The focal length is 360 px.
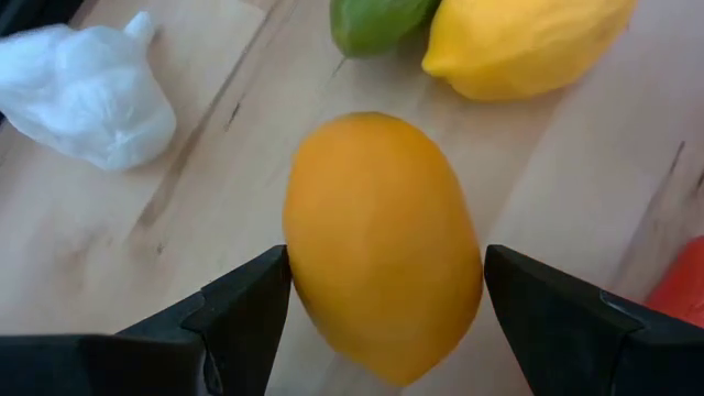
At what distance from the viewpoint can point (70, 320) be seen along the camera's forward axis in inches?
6.05

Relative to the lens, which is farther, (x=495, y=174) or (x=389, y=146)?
(x=495, y=174)

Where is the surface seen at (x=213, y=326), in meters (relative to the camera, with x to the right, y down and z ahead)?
(-0.025, 0.022, 0.062)

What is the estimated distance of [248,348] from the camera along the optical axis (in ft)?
0.248

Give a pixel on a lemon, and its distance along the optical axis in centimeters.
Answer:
(517, 44), 10.4 centimeters

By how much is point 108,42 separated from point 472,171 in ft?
0.465

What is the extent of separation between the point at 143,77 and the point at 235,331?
0.110m

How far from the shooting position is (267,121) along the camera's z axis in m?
0.155

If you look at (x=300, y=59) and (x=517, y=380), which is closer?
(x=517, y=380)

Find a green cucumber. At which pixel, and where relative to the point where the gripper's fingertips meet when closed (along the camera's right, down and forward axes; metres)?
(374, 22), offset (-0.004, -0.078, 0.008)

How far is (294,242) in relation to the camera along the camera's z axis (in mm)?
97

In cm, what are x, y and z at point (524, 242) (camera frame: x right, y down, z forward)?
(6.2, 1.5, 13.1)

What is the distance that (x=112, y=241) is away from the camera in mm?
157

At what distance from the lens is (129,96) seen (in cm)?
12.5

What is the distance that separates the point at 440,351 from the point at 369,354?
19mm

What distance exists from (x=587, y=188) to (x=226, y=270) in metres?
0.144

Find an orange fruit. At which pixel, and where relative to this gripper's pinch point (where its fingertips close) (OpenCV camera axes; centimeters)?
[378, 248], offset (-0.4, -0.8, -2.3)

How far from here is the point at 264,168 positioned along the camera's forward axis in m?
0.152

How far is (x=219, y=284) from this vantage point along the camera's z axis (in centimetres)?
7.9

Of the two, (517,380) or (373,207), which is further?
(517,380)

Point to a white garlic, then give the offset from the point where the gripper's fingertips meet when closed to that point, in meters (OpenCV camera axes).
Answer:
[81, 89], offset (-0.102, -0.057, 0.009)
